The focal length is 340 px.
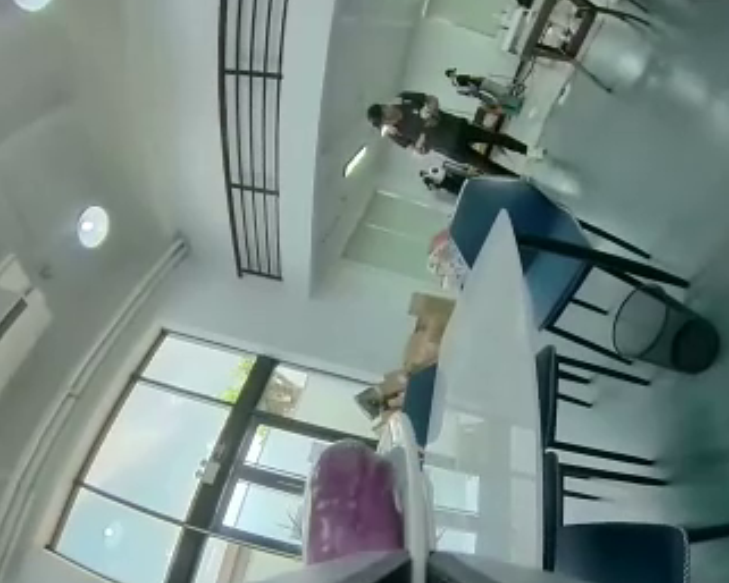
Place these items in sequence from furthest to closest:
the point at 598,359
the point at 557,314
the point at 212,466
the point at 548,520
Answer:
the point at 212,466, the point at 598,359, the point at 557,314, the point at 548,520

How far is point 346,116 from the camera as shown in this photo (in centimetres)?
511.2

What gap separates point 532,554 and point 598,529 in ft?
1.282

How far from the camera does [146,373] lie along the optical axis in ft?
15.573

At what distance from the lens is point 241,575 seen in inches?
117.18

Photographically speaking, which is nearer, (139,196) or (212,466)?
(212,466)

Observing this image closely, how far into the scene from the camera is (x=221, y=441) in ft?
13.378

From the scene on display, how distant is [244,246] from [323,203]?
1.444 m

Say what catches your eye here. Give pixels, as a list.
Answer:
- eggplant (355, 493)

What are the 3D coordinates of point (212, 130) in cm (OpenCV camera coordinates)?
(-198.1, -214.4, 446.2)

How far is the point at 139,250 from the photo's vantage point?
19.421 ft

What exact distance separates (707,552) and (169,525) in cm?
477.8

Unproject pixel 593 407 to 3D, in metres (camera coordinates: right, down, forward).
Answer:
(0.985, 0.458, 1.210)

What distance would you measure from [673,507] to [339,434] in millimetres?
4122

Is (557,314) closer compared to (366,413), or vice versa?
(557,314)

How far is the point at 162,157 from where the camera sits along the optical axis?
482.3cm

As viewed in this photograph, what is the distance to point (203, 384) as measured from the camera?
470.8 centimetres

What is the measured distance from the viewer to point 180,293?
554.4 cm
